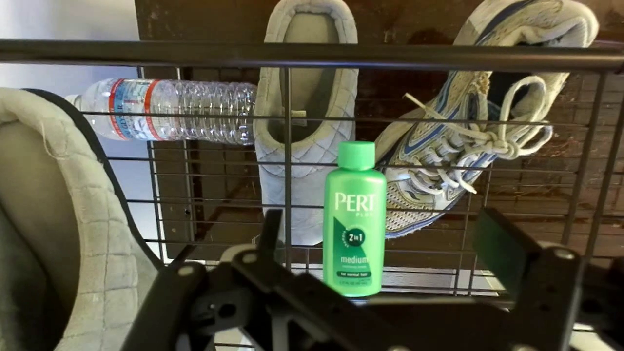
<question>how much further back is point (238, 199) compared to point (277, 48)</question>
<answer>The extra depth of point (238, 199) over point (277, 48) is 38.4 centimeters.</answer>
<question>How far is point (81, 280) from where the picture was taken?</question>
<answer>The camera is separated from point (81, 280) by 19.0 centimeters.</answer>
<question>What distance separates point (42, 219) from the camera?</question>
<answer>Seen from the camera, point (42, 219) lies at a depth of 22.2 centimeters.</answer>
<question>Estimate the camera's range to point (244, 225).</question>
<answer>Point (244, 225) has a depth from the camera of 60.4 centimeters.</answer>
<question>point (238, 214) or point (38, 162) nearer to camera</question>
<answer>Checking point (238, 214) against point (38, 162), the one with less depth is point (38, 162).</answer>
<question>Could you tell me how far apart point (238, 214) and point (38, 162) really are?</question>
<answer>Taking depth into account, point (238, 214) and point (38, 162) are 39.9 centimeters apart.</answer>
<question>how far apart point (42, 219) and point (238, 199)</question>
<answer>The vector from point (42, 219) to point (238, 199) has a length of 37.4 centimeters.</answer>
